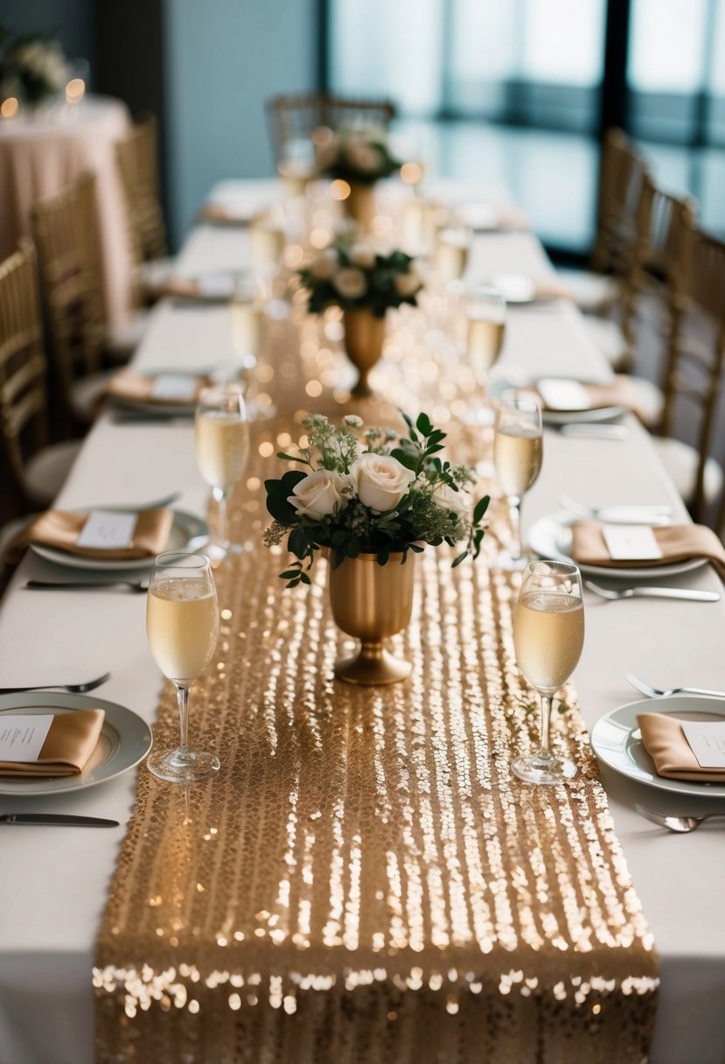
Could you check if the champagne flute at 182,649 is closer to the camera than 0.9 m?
no
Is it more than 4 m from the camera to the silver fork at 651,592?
no
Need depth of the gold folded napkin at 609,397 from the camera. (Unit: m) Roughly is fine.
3.0
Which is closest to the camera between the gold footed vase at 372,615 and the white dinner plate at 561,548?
gold footed vase
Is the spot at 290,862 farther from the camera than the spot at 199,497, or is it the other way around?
spot at 199,497
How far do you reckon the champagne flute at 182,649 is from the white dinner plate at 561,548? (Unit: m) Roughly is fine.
0.7
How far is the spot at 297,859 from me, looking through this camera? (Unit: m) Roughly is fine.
1.8
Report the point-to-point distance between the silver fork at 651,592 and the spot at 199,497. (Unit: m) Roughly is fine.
0.6
